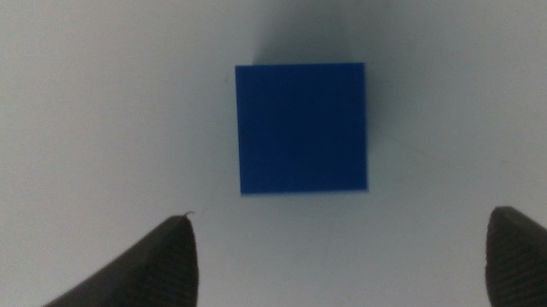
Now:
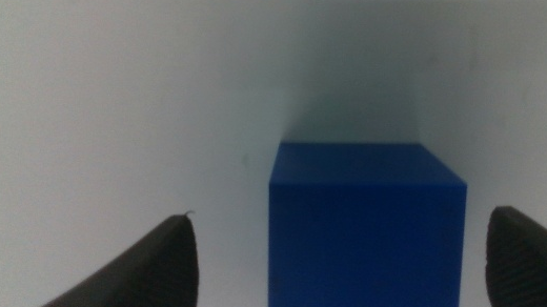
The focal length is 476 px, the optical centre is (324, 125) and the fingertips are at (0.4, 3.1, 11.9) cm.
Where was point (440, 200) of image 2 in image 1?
[348, 77]
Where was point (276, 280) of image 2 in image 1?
[240, 128]
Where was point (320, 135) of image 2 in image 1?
[279, 58]
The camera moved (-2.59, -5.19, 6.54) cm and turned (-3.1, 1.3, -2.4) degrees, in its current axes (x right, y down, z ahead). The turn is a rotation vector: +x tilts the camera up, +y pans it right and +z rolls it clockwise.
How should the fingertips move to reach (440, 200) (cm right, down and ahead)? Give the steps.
Match in image 1: (348, 77)
Lens distortion: small
Corrected for the turn = (348, 77) rotated by (3.1, -1.3, 2.4) degrees = (340, 52)
Disparity in y = 52 - 200 = -148 px
Pixels from centre = 52 - 125 = -73 px
Depth = (focal length * move down - pixels from centre * move ahead) / disparity = (476 * (-5.19) - (-73) * 6.54) / (-148) = (-2470.44 - (-477.42)) / (-148) = -1993.02 / (-148) = 13.5 cm
Right of the camera = (x - centre x) * depth / focal length = (440 - 324) * 13.5 / 476 = 3.3 cm
Down from the camera = (y - centre y) * depth / focal length = (200 - 125) * 13.5 / 476 = 2.1 cm
Offset = (right, down, depth) - fingertips = (3.3, 2.1, 13.5) - (0.4, 3.1, 11.9) = (2.9, -1.0, 1.6) cm
Would the fingertips close on that exact spot? no
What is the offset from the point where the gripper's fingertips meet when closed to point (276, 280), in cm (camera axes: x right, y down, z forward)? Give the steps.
Match in image 1: (240, 128)
Lens distortion: small
Corrected for the turn = (240, 128) rotated by (3.1, -1.3, 2.4) degrees = (229, 98)
Disparity in y = 98 - 280 = -182 px
Pixels from centre = 98 - 125 = -27 px
Depth = (focal length * move down - pixels from centre * move ahead) / disparity = (476 * (-5.19) - (-27) * 6.54) / (-182) = (-2470.44 - (-176.58)) / (-182) = -2293.86 / (-182) = 12.6 cm
Right of the camera = (x - centre x) * depth / focal length = (276 - 324) * 12.6 / 476 = -1.3 cm
Down from the camera = (y - centre y) * depth / focal length = (280 - 125) * 12.6 / 476 = 4.1 cm
Offset = (right, down, depth) - fingertips = (-1.3, 4.1, 12.6) - (0.4, 3.1, 11.9) = (-1.7, 1.0, 0.7) cm
Would the fingertips close on that exact spot? maybe
